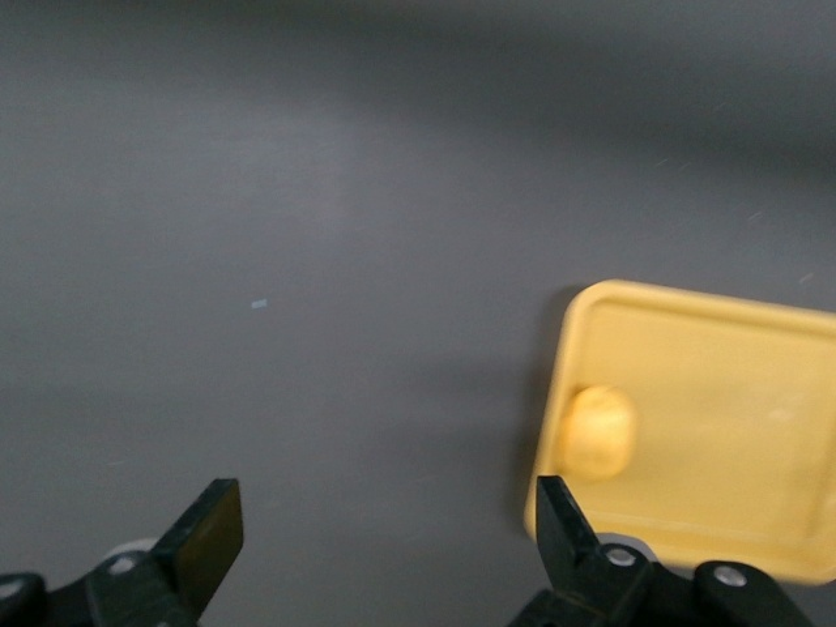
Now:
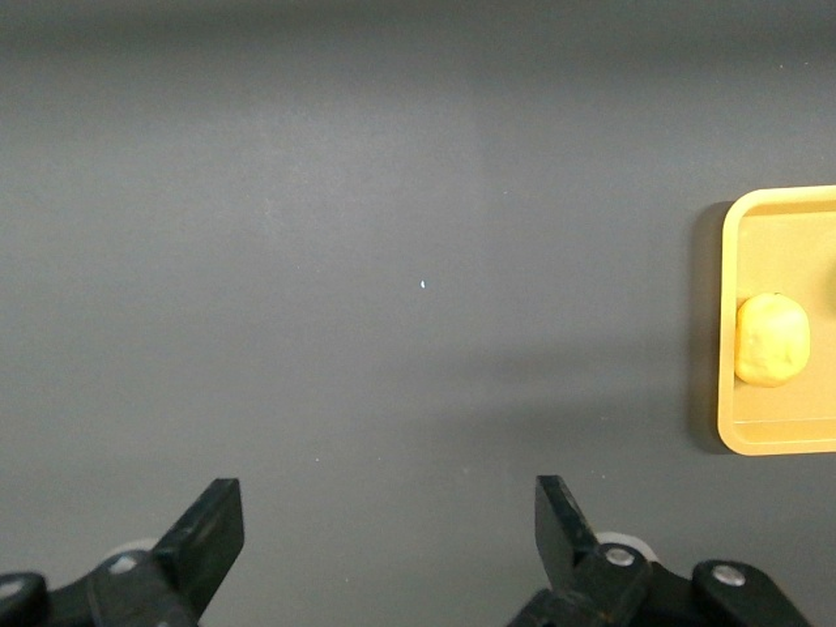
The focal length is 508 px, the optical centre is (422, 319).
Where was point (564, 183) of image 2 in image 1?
[423, 231]
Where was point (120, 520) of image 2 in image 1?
out of view
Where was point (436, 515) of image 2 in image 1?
hidden
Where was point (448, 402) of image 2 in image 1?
[265, 432]
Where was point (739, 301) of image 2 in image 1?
[580, 387]
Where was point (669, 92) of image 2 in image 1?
[546, 161]
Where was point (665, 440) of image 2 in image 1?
[482, 514]
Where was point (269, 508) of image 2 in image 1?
[55, 507]
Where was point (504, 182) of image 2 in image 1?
[361, 216]
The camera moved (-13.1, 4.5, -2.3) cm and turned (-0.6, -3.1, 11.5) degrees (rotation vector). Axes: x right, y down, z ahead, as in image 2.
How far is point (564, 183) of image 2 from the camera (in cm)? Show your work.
In image 1: (423, 231)
Lens distortion: small
With the camera's turn undone = (423, 231) rotated by (0.6, 3.1, -11.5) degrees = (432, 224)
Parallax in x = 432 - 564 = -132 px
Pixels from centre = 432 - 422 = 10 px
Depth = (focal length * move right - pixels from centre * move ahead) / parallax = (508 * (-13.1) - 10 * (-2.3)) / (-132) = (-6654.8 - (-23)) / (-132) = -6631.8 / (-132) = 50.2 cm
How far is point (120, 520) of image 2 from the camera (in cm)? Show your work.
In image 1: out of view, so can't triangulate
Depth ≈ 55.5 cm
